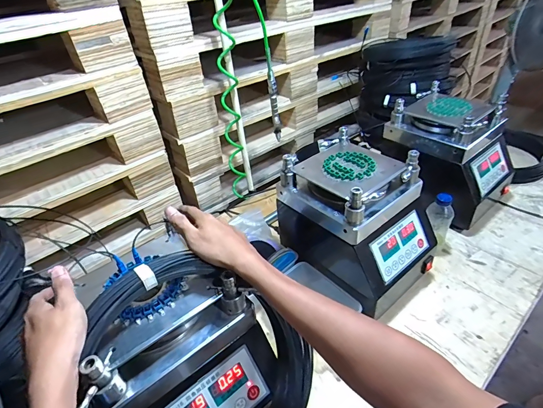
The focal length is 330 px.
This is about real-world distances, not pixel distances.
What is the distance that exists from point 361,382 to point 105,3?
0.85m

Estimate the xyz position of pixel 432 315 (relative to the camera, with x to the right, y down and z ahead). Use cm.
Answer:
(33.8, 23.4, 68.4)

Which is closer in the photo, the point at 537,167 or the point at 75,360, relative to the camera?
the point at 75,360

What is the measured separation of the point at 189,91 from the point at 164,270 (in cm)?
65.2

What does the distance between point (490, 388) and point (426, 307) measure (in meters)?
0.94

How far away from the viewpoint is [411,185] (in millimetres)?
665

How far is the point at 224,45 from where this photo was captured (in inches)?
33.47

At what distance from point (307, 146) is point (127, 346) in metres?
1.06

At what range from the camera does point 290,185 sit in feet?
2.26

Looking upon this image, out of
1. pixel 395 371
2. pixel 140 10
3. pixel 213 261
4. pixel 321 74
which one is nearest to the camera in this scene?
pixel 395 371

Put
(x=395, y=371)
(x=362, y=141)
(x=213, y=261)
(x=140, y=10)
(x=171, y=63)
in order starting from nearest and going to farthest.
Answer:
(x=395, y=371) < (x=213, y=261) < (x=140, y=10) < (x=171, y=63) < (x=362, y=141)

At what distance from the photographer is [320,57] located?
3.930 feet

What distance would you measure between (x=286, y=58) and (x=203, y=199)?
537 millimetres

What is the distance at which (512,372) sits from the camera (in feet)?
4.41

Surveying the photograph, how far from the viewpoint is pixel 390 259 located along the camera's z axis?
63.3 centimetres

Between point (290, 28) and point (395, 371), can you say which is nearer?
point (395, 371)

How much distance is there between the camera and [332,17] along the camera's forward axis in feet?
3.60

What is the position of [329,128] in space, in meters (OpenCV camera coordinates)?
(0.261, -0.340, 1.467)

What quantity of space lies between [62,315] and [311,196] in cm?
45.5

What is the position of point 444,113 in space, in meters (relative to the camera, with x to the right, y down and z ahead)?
(0.436, -0.227, 0.819)

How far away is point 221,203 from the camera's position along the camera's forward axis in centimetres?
116.8

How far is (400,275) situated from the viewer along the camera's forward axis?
2.122ft

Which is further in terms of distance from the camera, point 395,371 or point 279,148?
point 279,148
